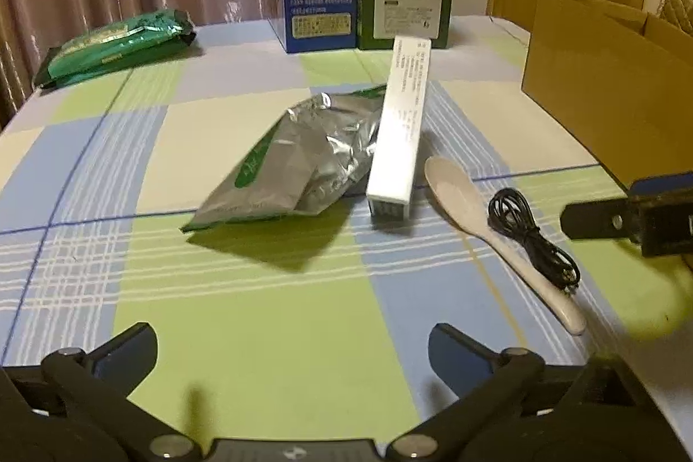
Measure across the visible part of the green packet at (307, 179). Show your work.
Real span ≈ 6.3 cm
Endpoints: (261, 138), (333, 203)
Apparent span = √((333 − 261)² + (203 − 138)²) = 97 px
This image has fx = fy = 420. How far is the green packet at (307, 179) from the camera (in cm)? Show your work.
Distance = focal length × real span / apparent span = 420 × 6.3 / 97 = 27.3 cm
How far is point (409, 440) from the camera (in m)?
0.062
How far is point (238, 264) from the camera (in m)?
0.245
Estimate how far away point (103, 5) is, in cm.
116.1
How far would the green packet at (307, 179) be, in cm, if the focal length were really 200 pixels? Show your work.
Distance = focal length × real span / apparent span = 200 × 6.3 / 97 = 13.0 cm
